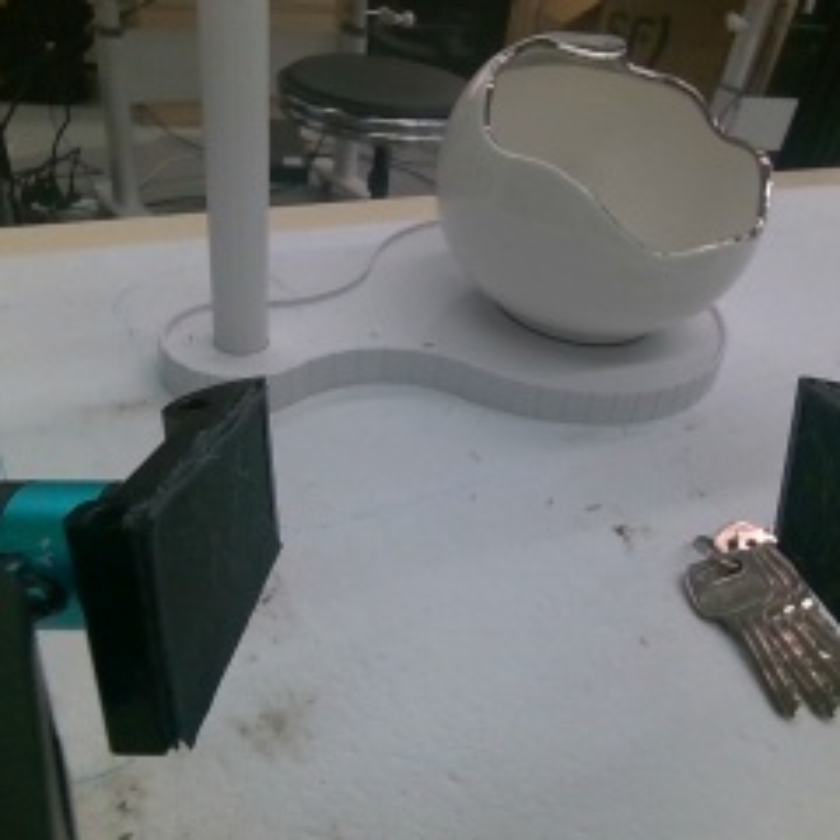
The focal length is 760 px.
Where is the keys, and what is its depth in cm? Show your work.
Pixel: (778, 624)
Endpoints: (710, 541), (834, 710)
Apparent span = sqrt((834 - 710)^2 + (710 - 541)^2) = 210 px
True span: about 6.2 cm
Distance = focal length * true span / apparent span = 760 * 6.2 / 210 = 22.4 cm
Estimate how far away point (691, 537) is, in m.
0.255
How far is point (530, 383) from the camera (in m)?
0.290
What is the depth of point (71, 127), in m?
2.270
